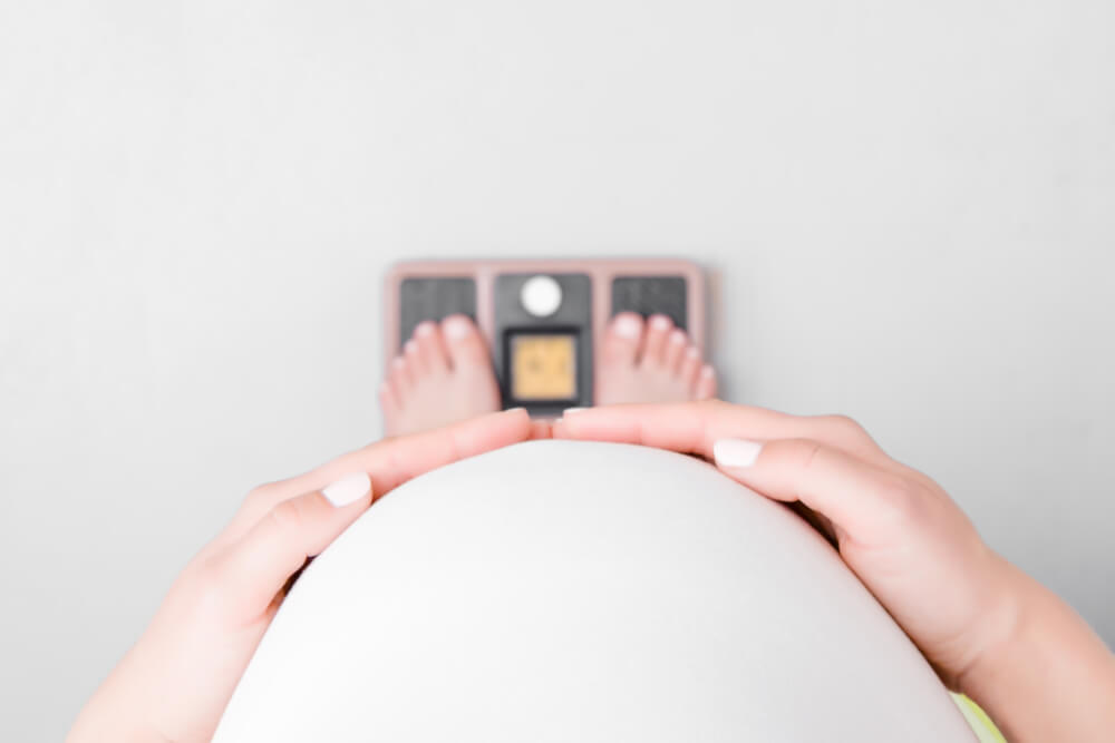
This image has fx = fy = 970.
the bathroom scale at (542, 314) camera distance = 0.860 m
object length the bathroom scale at (542, 314) = 0.285 m
